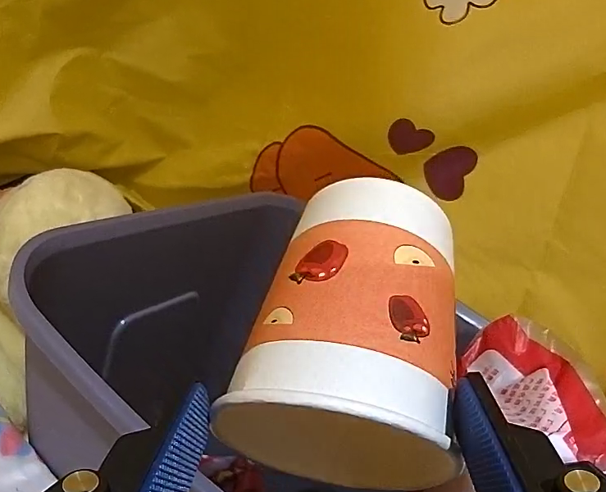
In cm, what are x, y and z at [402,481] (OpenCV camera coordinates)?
(2.6, 6.3, 12.0)

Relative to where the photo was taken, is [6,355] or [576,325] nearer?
[6,355]

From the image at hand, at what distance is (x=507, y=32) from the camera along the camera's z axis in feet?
1.06

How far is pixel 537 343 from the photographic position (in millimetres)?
162

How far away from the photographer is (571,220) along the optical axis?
0.35 meters

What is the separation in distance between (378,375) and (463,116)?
12.04 inches

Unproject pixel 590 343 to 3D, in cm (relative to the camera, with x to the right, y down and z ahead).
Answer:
(24.1, 8.1, 36.4)

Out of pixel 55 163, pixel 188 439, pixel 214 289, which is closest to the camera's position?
pixel 188 439

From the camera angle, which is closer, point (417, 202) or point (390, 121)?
point (417, 202)

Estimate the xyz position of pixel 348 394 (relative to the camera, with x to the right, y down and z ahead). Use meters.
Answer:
(0.009, 0.031, 0.100)

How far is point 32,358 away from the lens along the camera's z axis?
16.5cm

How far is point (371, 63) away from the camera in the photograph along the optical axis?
14.98 inches

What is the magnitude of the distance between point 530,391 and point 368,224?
0.07 metres

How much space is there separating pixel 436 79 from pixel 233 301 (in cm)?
22.3

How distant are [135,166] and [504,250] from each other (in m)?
0.37

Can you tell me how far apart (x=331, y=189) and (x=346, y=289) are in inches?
1.82

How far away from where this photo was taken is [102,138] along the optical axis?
0.45 meters

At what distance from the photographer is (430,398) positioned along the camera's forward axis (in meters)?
0.10

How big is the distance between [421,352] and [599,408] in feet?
0.24

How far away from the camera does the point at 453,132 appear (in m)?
0.37

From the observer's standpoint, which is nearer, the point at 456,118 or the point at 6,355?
the point at 6,355

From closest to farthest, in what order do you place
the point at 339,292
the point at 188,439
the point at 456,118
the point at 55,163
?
the point at 188,439 → the point at 339,292 → the point at 456,118 → the point at 55,163

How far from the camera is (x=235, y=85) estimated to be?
460 millimetres
